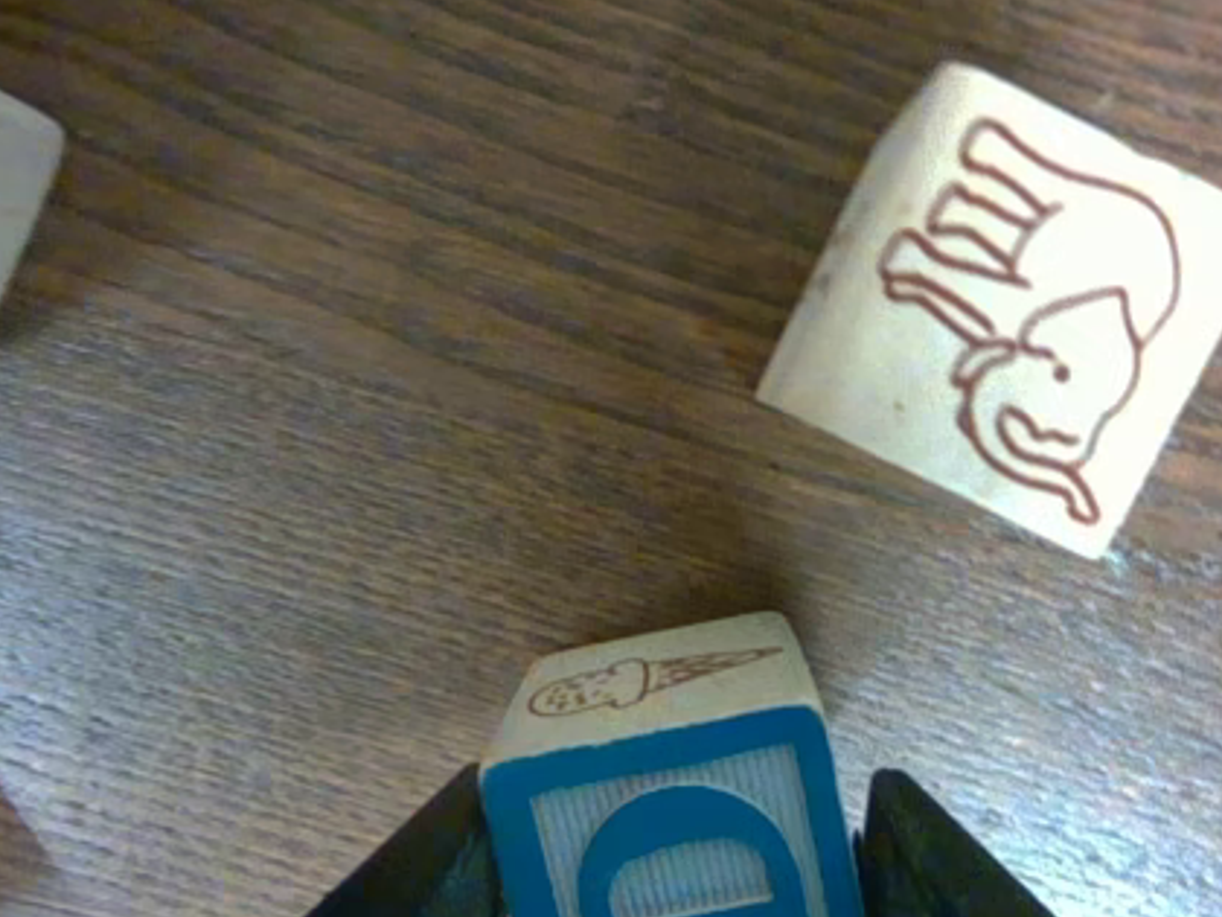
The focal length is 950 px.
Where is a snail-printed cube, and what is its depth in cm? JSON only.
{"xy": [661, 781], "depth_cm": 8.1}
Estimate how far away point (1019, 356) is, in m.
0.074
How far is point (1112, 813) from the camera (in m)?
0.111
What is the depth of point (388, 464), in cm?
10.7
